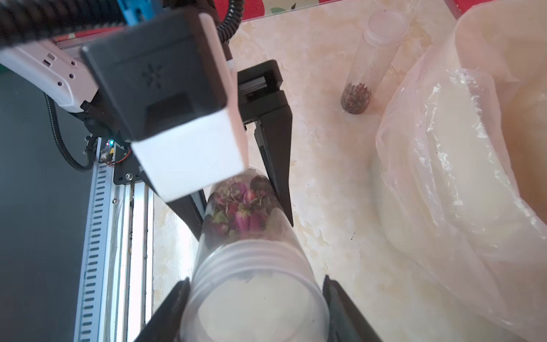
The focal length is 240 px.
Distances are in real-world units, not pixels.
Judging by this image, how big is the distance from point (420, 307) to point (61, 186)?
0.68 metres

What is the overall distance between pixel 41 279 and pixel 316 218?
0.50m

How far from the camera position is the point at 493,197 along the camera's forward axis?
0.18 meters

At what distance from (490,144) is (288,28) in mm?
513

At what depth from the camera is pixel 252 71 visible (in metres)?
0.15

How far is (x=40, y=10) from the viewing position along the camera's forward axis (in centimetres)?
5.3

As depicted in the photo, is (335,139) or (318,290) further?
(335,139)

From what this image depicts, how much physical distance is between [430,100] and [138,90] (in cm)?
23.1

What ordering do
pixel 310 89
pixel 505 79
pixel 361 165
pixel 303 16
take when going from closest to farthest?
1. pixel 505 79
2. pixel 361 165
3. pixel 310 89
4. pixel 303 16

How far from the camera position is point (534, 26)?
0.23m

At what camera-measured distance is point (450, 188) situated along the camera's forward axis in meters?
0.20

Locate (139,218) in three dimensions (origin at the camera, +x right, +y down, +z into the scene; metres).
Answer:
(-0.256, 0.084, 0.440)

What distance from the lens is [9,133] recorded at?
1.679 feet

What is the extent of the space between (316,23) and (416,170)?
0.49 meters

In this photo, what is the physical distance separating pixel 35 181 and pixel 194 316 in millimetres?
614

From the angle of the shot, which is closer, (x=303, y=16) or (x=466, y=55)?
(x=466, y=55)

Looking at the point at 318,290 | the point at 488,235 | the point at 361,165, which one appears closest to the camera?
the point at 318,290

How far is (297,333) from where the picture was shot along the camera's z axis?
95 millimetres

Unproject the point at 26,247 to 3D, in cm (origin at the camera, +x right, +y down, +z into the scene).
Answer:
(-47.4, 13.6, 42.8)

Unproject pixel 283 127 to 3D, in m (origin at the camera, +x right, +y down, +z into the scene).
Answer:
(0.006, -0.027, 0.159)

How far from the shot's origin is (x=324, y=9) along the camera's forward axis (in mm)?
588

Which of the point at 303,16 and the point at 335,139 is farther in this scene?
the point at 303,16

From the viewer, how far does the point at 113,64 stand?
57mm
